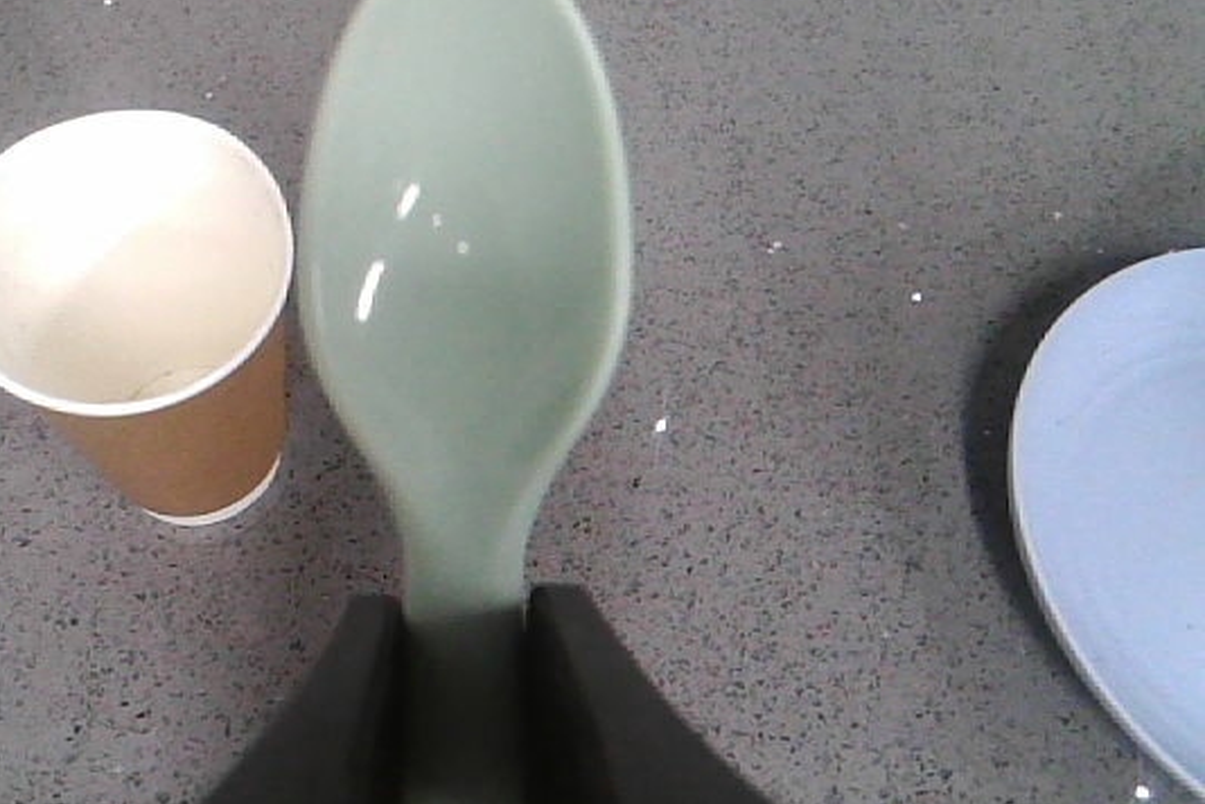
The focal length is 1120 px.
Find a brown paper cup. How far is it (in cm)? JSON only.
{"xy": [134, 308], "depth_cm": 34.9}
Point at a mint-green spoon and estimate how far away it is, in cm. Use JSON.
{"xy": [465, 256], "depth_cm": 14.2}
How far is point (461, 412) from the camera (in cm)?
13.4
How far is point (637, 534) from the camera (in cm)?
38.6
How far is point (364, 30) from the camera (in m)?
0.142
